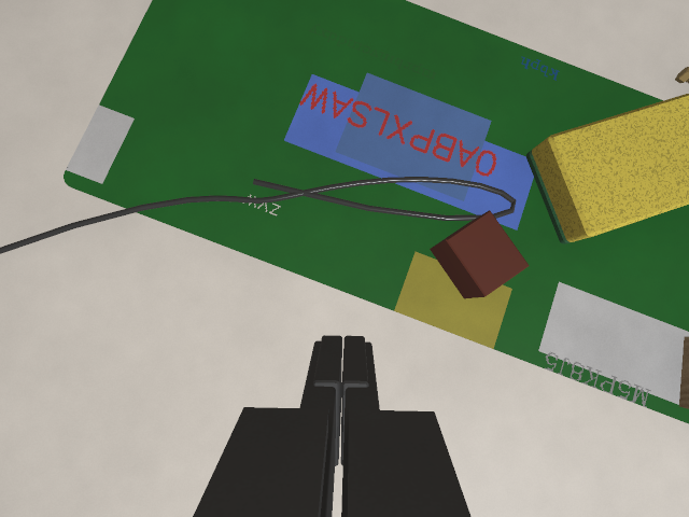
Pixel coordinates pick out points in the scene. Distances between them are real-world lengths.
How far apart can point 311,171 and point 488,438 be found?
0.194m

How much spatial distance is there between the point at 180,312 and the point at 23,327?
0.289 ft

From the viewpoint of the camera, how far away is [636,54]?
0.896 ft

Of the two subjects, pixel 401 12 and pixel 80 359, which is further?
pixel 401 12

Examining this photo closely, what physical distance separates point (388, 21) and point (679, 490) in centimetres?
34.6

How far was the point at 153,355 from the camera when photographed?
0.748 feet

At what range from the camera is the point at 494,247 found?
0.701 ft

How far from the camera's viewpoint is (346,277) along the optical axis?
240 millimetres

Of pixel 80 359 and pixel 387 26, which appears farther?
pixel 387 26

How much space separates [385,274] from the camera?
9.52 inches

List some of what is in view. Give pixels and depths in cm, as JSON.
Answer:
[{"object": "block", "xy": [479, 256], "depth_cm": 21.2}, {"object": "sponge", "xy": [615, 169], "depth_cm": 22.9}]

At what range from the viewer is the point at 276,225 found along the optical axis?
0.793ft

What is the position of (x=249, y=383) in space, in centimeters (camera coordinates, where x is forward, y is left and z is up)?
(22.9, 5.5, -7.3)

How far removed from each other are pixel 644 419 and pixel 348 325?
0.622 ft

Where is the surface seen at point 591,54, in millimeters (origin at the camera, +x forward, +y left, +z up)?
(271, -170, 141)

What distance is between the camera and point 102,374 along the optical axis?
0.225 m

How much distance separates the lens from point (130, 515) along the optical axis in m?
0.216
